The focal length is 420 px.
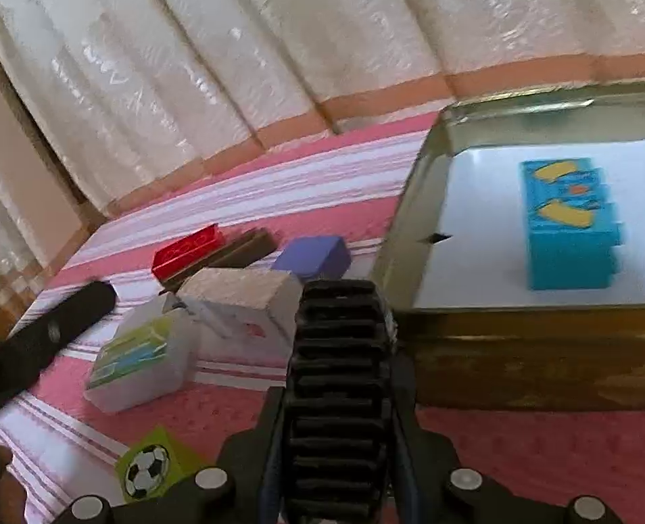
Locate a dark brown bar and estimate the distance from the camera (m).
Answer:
(241, 248), 0.309 m

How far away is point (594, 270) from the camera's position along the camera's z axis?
147 mm

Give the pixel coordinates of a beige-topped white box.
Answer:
(241, 295)

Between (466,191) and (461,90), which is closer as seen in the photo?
(466,191)

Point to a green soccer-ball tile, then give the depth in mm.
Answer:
[153,468], 146 mm

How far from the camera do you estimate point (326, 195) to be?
1.168 ft

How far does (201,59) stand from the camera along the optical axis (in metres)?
0.448

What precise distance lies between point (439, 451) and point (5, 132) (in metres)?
0.772

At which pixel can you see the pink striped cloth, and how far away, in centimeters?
(600, 468), 10.4 centimeters

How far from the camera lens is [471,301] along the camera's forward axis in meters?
0.179

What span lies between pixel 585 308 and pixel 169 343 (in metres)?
0.212

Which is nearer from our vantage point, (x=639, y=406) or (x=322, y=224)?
(x=639, y=406)

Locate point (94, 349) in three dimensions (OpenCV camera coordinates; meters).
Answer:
(-0.202, 0.074, 0.323)

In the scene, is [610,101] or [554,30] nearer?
[610,101]

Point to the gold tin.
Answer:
[633, 360]

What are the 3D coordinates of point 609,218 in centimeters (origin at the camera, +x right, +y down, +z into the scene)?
(11.6, -2.0, 13.9)

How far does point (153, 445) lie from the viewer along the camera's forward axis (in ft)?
0.513

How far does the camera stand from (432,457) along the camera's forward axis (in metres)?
0.080

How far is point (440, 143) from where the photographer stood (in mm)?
253

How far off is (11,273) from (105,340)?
0.795m

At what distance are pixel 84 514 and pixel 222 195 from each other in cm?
44.8

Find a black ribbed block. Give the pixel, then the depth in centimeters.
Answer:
[340, 367], 10.2 centimeters

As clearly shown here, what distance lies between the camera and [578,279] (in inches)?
6.05
